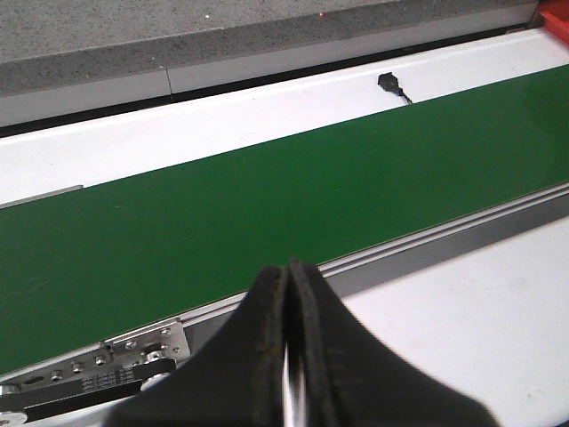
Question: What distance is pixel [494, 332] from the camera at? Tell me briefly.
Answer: Around 0.382 m.

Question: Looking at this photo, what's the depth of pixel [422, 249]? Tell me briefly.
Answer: Somewhere near 0.392 m.

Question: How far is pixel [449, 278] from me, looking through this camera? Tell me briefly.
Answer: Approximately 0.416 m.

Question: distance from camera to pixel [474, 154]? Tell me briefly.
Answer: About 0.424 m from the camera.

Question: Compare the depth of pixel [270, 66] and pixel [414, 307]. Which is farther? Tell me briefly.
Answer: Pixel [270, 66], it's more distant.

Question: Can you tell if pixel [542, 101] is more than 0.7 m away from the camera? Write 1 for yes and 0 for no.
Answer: 0

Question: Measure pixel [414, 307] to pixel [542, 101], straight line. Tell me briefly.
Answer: It's about 0.272 m.

